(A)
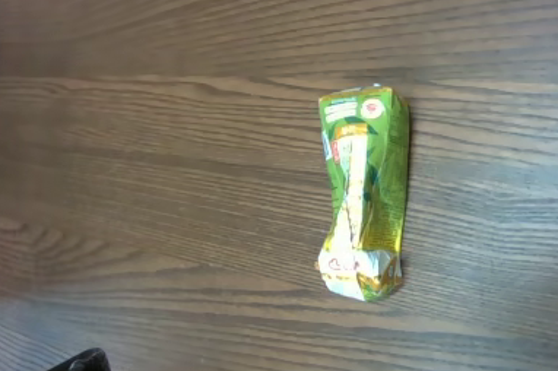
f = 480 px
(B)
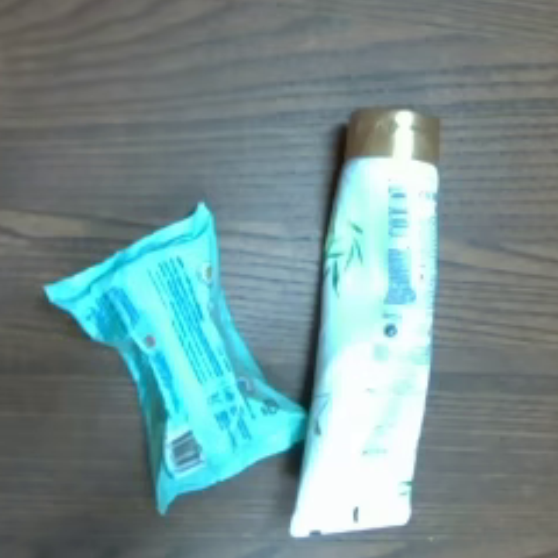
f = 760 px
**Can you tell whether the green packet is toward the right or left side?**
left

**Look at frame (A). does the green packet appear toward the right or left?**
right

